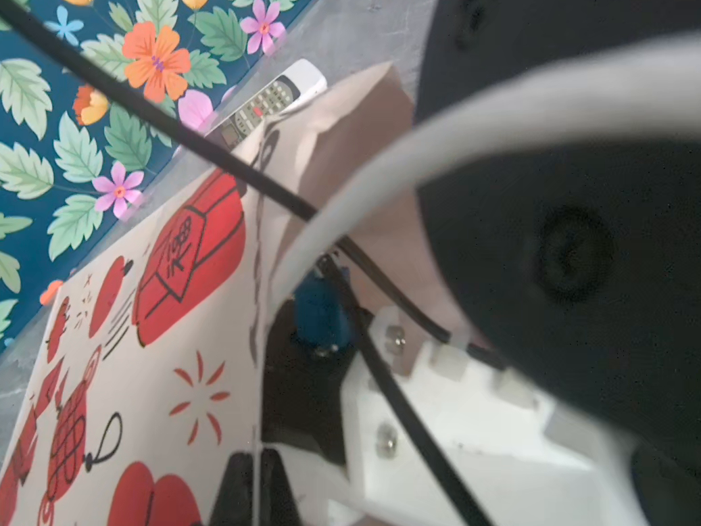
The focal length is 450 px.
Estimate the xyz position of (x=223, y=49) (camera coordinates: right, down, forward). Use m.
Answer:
(-0.145, -0.226, 0.475)

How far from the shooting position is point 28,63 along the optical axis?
34.4cm

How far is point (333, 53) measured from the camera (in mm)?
447

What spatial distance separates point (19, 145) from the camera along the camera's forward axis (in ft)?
1.21

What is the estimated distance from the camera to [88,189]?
43.4cm

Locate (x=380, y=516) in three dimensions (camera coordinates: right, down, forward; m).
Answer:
(0.005, 0.054, 0.114)

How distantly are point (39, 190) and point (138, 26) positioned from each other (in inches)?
7.22

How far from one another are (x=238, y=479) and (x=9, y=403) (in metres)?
0.43

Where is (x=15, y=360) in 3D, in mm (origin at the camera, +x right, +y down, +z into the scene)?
(-333, 92, 404)

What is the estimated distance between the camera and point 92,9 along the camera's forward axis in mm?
363

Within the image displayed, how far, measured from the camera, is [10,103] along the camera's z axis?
0.35m

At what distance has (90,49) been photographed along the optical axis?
0.38 metres

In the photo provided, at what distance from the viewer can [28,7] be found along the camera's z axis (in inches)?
12.85

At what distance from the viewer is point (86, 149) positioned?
0.41 meters
